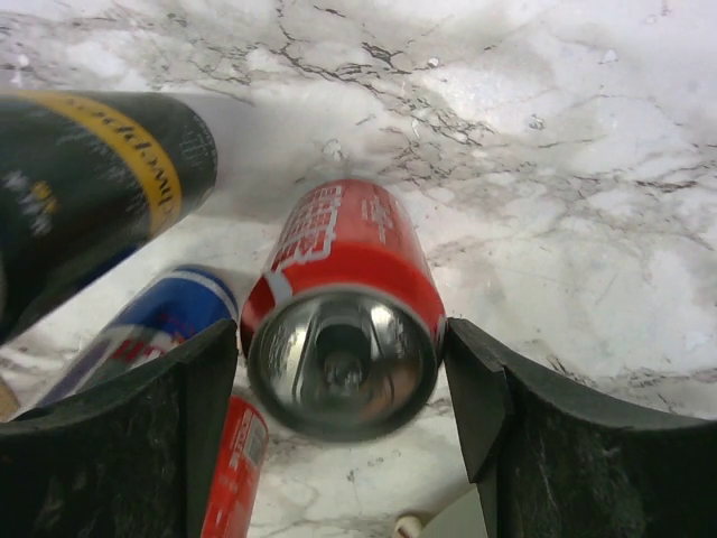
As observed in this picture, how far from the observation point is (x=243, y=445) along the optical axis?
235 millimetres

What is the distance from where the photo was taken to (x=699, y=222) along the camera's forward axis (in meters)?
0.229

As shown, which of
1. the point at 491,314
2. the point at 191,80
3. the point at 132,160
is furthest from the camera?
the point at 491,314

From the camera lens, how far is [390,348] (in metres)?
0.120

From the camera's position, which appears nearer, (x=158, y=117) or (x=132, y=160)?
(x=132, y=160)

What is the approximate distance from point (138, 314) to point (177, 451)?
0.343ft

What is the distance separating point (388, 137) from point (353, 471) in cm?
21.6

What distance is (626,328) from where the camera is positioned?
254 millimetres

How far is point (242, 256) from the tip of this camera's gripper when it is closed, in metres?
0.103

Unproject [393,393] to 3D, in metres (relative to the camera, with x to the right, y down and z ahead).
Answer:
(0.009, 0.035, 0.126)

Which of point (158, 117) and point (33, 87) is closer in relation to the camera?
point (158, 117)

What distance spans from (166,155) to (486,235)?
0.513 feet

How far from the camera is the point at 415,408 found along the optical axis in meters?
0.130

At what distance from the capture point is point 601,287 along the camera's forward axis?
0.243 m

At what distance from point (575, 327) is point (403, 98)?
0.528 ft

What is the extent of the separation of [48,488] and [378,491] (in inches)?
11.05

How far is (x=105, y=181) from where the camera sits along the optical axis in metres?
0.113

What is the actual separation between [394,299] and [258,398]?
0.050 meters

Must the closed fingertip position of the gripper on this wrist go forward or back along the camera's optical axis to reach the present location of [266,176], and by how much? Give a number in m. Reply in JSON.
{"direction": "forward", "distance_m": 0.067}

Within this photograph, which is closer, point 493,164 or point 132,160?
point 132,160

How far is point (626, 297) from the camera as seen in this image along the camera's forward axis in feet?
0.806

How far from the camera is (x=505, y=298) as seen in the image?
0.803ft

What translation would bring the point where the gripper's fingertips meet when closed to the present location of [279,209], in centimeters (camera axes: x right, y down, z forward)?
(-3.4, -5.0, 7.4)

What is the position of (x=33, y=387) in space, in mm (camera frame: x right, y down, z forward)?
(-198, 70, 264)

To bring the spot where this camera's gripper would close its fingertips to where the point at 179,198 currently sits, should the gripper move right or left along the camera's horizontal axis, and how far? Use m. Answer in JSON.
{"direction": "left", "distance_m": 0.059}

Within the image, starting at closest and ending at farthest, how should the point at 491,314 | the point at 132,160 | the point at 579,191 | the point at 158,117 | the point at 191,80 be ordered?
the point at 132,160, the point at 158,117, the point at 191,80, the point at 579,191, the point at 491,314

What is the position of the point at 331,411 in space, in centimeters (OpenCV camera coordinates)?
(-0.8, 4.0, 12.6)
